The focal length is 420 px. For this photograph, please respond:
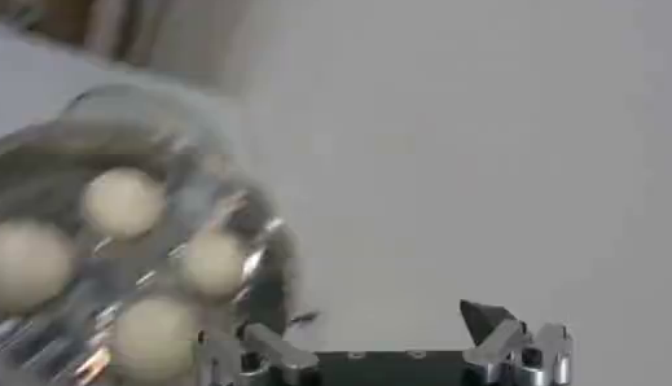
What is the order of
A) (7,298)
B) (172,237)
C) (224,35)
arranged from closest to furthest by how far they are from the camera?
(7,298) → (172,237) → (224,35)

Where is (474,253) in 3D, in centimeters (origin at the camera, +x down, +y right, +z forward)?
(6.6, 15.3, 45.6)

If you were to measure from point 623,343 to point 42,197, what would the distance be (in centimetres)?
55.8

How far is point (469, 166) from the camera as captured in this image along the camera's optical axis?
48.0 centimetres

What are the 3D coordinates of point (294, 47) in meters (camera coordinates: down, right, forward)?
(-0.271, -0.076, 0.806)

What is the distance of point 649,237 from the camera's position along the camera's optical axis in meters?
0.33

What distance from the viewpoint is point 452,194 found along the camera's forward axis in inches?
19.29

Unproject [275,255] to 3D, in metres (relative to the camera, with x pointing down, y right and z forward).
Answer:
(0.070, -0.067, 0.468)

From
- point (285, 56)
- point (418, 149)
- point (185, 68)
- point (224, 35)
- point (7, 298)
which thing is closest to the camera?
point (7, 298)

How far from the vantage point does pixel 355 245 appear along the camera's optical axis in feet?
1.97

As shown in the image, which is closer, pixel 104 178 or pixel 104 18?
pixel 104 178

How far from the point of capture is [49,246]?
0.37m

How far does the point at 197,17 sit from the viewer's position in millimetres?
1262

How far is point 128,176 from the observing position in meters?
0.45

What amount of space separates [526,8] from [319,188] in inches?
14.98

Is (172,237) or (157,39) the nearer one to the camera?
(172,237)

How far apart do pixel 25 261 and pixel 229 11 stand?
88.3cm

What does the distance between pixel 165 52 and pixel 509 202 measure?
4.526ft

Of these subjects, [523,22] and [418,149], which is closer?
[523,22]

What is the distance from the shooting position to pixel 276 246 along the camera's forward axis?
1.557ft

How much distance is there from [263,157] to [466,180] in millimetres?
473

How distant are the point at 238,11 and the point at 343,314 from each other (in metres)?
0.78

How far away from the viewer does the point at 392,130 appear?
22.54 inches
